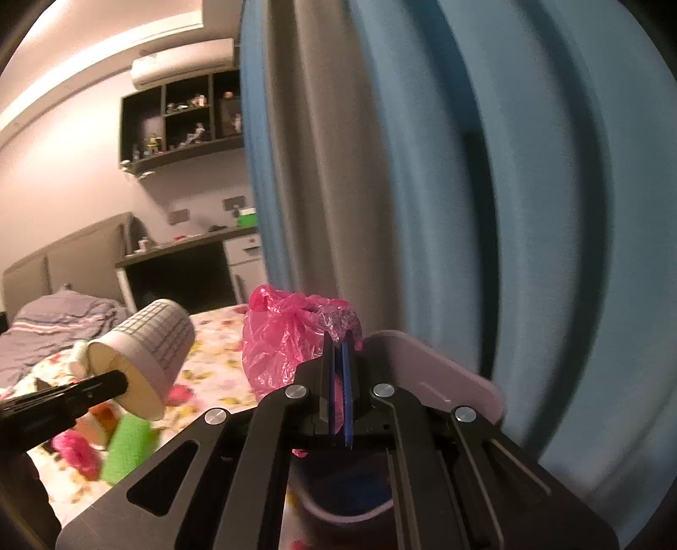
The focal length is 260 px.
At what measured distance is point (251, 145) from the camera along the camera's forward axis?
1111 millimetres

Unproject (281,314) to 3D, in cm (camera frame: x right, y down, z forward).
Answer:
(-2.9, 2.1, 13.7)

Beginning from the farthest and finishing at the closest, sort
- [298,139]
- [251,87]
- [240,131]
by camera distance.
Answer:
[240,131] → [251,87] → [298,139]

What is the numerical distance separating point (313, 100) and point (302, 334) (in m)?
0.38

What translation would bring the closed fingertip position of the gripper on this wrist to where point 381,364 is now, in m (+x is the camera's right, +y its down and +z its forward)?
(0.072, 0.105, 0.273)

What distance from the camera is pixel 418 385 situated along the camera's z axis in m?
0.36

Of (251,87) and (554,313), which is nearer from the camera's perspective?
(554,313)

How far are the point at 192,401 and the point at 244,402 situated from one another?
91mm

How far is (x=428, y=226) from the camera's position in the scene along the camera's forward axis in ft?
0.95

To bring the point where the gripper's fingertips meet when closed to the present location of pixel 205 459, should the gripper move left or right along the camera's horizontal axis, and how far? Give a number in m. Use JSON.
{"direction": "left", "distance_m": 0.035}

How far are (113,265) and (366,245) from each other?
1.86 metres

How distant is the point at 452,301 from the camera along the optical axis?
0.29 meters

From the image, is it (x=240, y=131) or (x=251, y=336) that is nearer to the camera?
(x=251, y=336)

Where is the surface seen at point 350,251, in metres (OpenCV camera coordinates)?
(0.022, -0.039, 0.415)

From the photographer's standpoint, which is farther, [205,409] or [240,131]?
[240,131]

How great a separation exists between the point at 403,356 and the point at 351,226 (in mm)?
216

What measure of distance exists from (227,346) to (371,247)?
0.34 m

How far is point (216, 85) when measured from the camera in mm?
1420

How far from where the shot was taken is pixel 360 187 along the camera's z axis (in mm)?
372

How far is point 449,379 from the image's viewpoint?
30.0cm

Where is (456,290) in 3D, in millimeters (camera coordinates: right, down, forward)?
(135, 16, 273)

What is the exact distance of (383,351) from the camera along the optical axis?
400 mm

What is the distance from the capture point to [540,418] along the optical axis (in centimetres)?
15.3

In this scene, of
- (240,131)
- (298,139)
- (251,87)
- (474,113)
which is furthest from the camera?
(240,131)

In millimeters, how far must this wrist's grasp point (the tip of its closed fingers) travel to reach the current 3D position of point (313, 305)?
27

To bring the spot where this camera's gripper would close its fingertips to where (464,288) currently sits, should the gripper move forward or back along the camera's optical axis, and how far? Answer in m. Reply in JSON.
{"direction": "forward", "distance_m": 0.132}

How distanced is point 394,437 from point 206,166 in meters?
2.16
